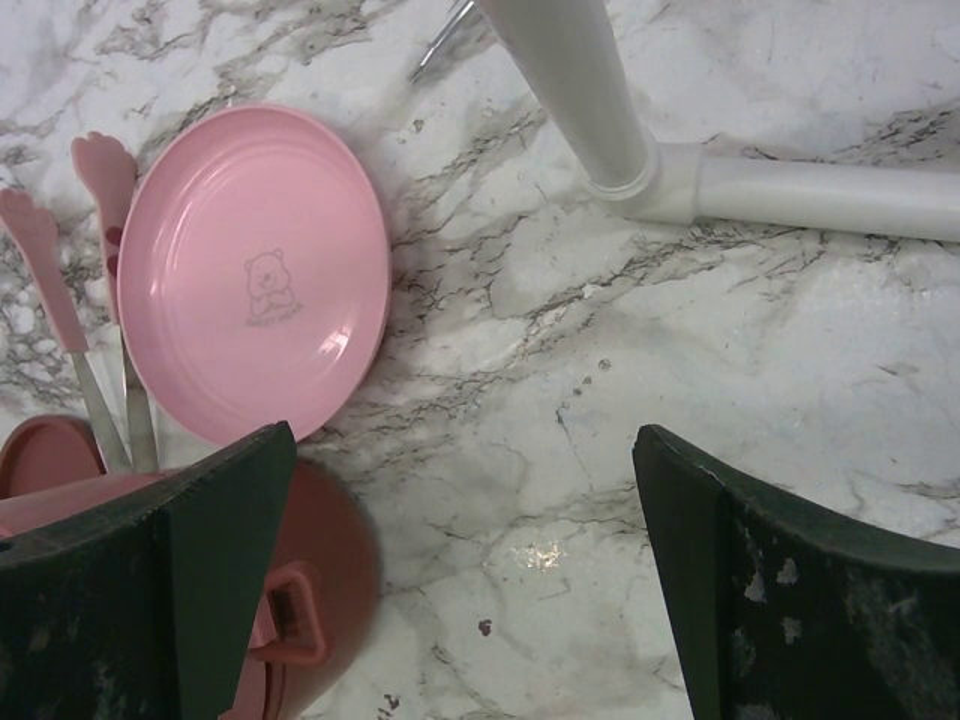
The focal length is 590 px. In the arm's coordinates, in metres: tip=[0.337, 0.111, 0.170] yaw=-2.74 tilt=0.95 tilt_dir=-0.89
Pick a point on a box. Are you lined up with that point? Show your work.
Box: at (308, 576)
Spot straight below the gripper: (590, 410)
Offset right in the picture ≈ -0.106 m
Offset up in the picture ≈ -0.069 m
Picture right, in the arm's axes = (cos(yaw), sin(yaw)) = (cos(-2.74), sin(-2.74)) = (-0.920, -0.391)
Picture up, in the arm's axes = (-sin(yaw), cos(yaw)) = (0.391, -0.920)
Move = offset right × picture right + offset up × picture up = -0.106 × (-0.920, -0.391) + (-0.069) × (0.391, -0.920) = (0.071, 0.105) m
Goal = tip + move = (0.337, 0.111) + (0.071, 0.105) = (0.408, 0.216) m
Distance to move = √(0.071² + 0.105²) = 0.127 m
Lined up (within 0.02 m)? 0.127 ≥ 0.02, so no
